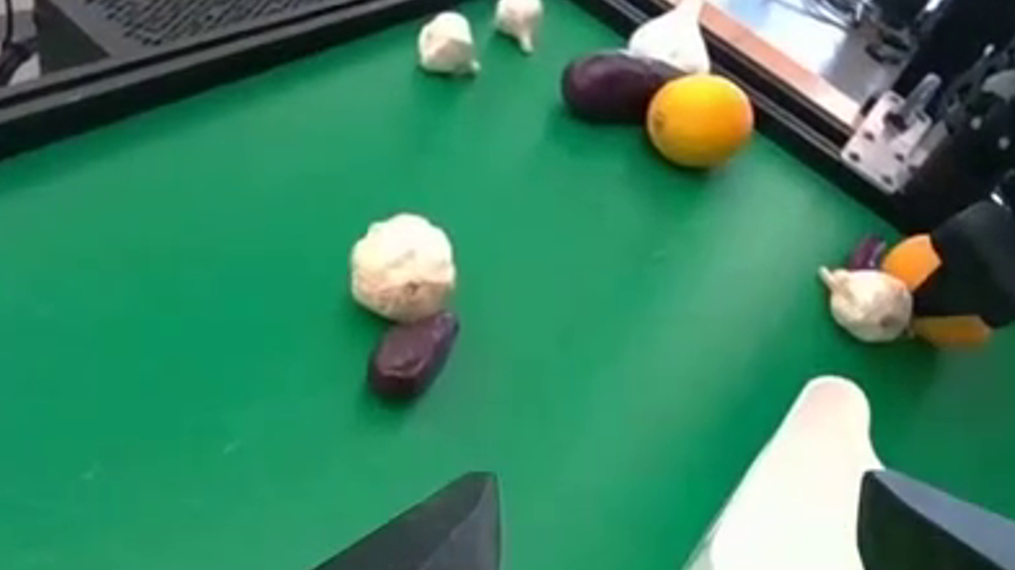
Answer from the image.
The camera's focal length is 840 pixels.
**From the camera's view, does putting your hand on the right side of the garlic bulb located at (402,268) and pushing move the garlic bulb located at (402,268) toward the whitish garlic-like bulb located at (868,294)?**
No

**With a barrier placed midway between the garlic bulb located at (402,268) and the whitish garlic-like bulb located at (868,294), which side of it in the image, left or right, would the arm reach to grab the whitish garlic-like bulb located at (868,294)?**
Right

